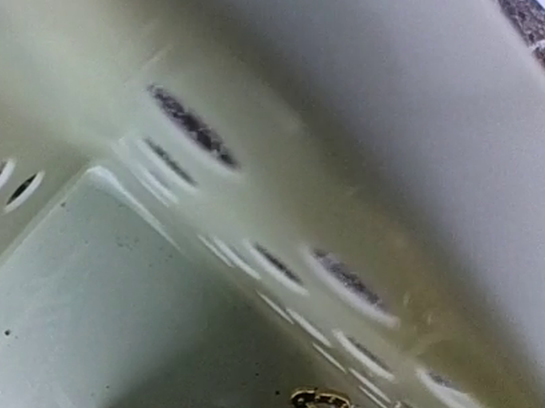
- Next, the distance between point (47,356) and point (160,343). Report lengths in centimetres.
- roughly 2.5 centimetres
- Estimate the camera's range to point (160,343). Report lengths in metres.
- roughly 0.093 metres
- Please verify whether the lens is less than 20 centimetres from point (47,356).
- yes
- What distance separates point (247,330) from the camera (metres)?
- roughly 0.098 metres
